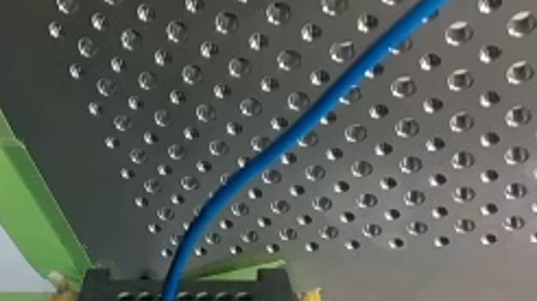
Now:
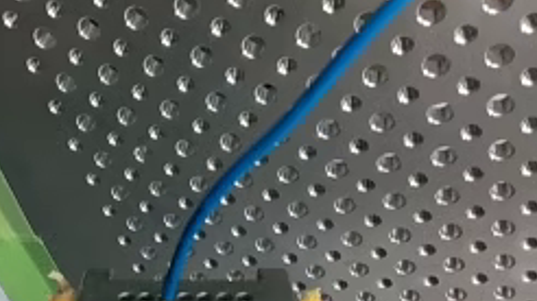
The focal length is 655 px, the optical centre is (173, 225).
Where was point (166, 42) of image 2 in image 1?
out of view
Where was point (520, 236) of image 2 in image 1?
[536, 125]
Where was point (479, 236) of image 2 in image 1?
[492, 126]
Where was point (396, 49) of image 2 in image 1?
out of view
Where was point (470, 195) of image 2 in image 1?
[485, 78]
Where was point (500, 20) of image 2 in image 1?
out of view
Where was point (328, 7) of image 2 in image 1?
out of view
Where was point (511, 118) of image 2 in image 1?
out of view
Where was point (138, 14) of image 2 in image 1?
out of view
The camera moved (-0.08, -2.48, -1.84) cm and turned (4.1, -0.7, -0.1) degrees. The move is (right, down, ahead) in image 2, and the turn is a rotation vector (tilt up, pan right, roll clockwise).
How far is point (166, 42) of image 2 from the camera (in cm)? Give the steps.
Same point in image 1: out of view, so can't triangulate
Estimated depth ≈ 25.0 cm
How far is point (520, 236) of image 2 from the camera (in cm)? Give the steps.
Same point in image 1: (536, 125)
Lens distortion: small
Corrected for the turn = (536, 125) rotated by (-4.1, 0.7, 0.1) degrees = (544, 173)
Parallax in y = 173 - 236 = -63 px
Pixels from centre = 173 - 225 = -52 px
Depth = (focal length · move down - pixels from centre · move ahead) / parallax = (655 · (-2.48) - (-52) · (-1.84)) / (-63) = (-1624.4 - 95.68) / (-63) = -1720.08 / (-63) = 27.3 cm
